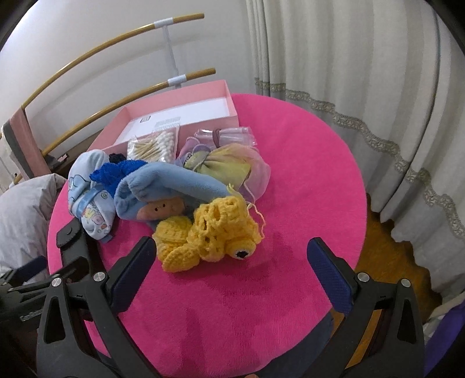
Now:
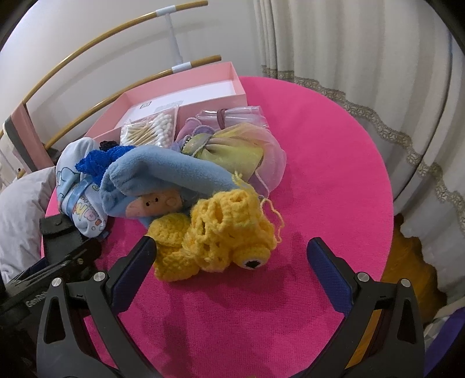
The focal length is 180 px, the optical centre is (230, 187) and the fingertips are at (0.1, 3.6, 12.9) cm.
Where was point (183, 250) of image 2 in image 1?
[187, 244]
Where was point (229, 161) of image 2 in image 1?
[222, 174]
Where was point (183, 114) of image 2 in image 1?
[183, 132]
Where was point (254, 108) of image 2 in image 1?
[244, 129]
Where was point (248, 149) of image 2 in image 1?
[238, 165]
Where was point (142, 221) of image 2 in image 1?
[149, 223]
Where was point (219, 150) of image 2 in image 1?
[214, 166]
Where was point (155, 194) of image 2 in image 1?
[164, 201]
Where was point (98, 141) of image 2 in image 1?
[107, 153]
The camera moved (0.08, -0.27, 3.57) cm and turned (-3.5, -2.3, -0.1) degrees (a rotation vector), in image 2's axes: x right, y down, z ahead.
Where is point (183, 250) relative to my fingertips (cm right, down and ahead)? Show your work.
Same point in image 1: (187, 244)
Lens distortion: small
Without the rotation = (187, 244) rotated by (3.5, 2.3, 0.1) degrees = (195, 232)
Parallax in y = 232 - 250 = -18 px
Pixels from centre = 232 - 187 = 45 px
Depth = (focal length * move down - pixels from centre * move ahead) / parallax = (180 * (-0.27) - 45 * 3.57) / (-18) = (-48.6 - 160.65) / (-18) = -209.25 / (-18) = 11.6 cm
Right of the camera ≈ -3.3 cm
Down from the camera ≈ 4.3 cm
From the fingertips = (right, down, depth) - fingertips = (-3.3, 4.3, 11.6) - (0.1, 3.6, 12.9) = (-3.4, 0.7, -1.3) cm
Would the fingertips close on that exact spot? maybe
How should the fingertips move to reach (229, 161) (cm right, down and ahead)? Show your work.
Same point in image 1: (222, 174)
Lens distortion: small
Without the rotation = (222, 174) rotated by (3.5, 2.3, 0.1) degrees = (229, 163)
Parallax in y = 163 - 161 = 2 px, too small to triangulate
Depth ≈ 13.7 cm
Right of the camera = (x - centre x) * depth / focal length = (229 - 230) * 13.7 / 180 = -0.1 cm
Down from the camera = (y - centre y) * depth / focal length = (161 - 187) * 13.7 / 180 = -2.0 cm
From the fingertips = (right, down, depth) - fingertips = (-0.1, -2.0, 13.7) - (0.1, 3.6, 12.9) = (-0.2, -5.6, 0.8) cm
Would the fingertips close on that exact spot? no
